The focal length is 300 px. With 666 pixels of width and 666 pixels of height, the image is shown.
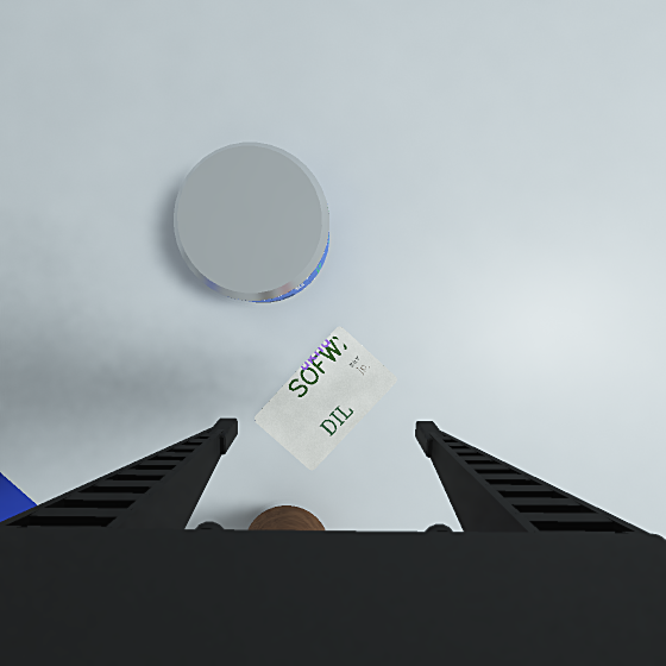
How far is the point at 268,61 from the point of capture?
0.625ft

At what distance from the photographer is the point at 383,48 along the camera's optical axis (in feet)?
0.626

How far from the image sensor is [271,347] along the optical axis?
0.661ft

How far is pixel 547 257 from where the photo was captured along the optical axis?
0.200 m

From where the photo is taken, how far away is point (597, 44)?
192 millimetres

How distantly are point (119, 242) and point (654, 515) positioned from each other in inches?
16.00

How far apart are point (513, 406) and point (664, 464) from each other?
0.373 ft

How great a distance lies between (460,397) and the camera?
20.5 centimetres

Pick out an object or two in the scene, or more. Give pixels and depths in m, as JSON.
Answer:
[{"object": "can", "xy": [252, 222], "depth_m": 0.162}, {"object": "card", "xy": [325, 399], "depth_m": 0.203}]

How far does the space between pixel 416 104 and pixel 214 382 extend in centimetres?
22.2

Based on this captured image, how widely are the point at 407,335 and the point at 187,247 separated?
5.56 inches

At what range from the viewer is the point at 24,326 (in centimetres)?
19.9

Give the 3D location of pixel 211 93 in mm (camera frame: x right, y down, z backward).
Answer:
(-77, -150, -191)

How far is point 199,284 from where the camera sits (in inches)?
7.82

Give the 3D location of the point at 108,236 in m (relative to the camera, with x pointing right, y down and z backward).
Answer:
(-0.144, -0.062, -0.196)
